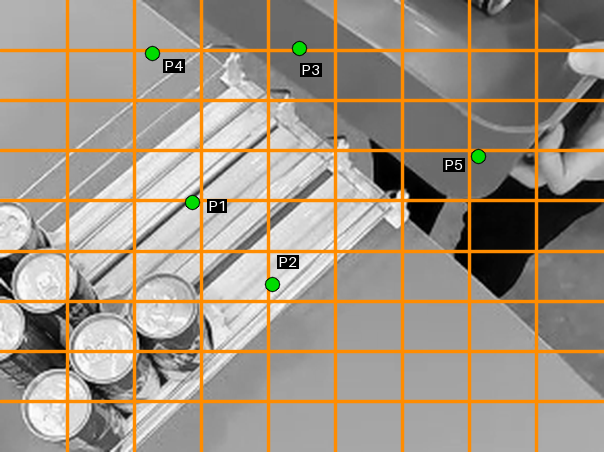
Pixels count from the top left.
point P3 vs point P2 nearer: Point P3.
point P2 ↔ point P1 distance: 116mm.
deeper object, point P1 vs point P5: Point P1.
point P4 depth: 798mm.
